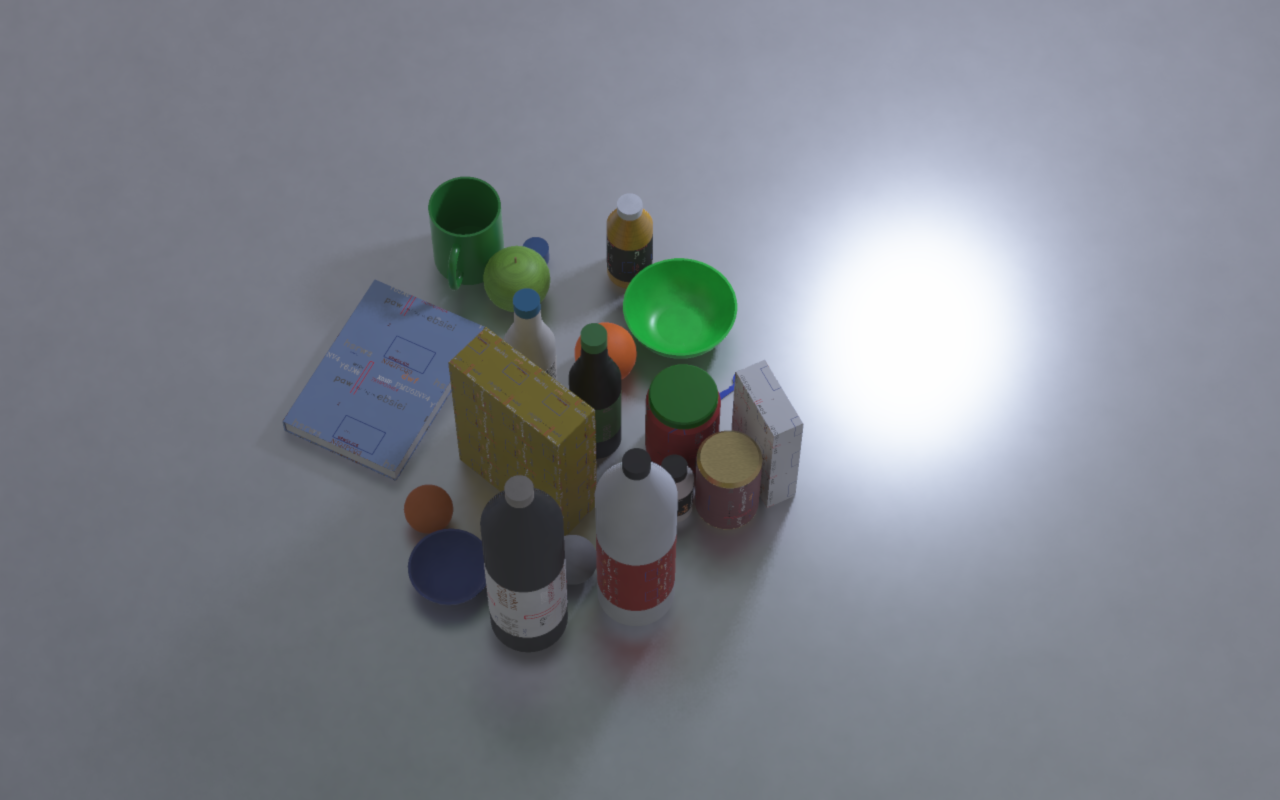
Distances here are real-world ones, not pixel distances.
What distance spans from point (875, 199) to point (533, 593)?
2.465 ft

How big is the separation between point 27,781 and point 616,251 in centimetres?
91.1

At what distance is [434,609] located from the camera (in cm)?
297.6

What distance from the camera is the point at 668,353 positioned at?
3088 mm

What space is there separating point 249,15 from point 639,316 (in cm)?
68.8

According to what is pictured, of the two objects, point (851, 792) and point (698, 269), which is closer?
point (851, 792)

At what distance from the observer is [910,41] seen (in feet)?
11.086

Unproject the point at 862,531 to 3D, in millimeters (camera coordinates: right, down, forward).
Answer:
(257, 152, 3027)

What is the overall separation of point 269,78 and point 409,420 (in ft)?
1.813

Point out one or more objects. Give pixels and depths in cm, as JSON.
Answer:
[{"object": "ball", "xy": [428, 508], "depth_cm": 297.9}, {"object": "bowl", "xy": [680, 307], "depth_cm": 317.2}]

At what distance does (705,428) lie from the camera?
9.771ft

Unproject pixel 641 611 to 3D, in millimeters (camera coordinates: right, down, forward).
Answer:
(2, 236, 2933)

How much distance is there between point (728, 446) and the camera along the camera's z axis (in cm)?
295.6

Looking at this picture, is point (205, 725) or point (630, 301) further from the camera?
point (630, 301)

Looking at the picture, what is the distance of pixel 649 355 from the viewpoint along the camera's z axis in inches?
123.76

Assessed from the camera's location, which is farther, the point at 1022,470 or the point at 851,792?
the point at 1022,470

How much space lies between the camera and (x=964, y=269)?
3.206 metres

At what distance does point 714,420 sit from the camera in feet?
9.789
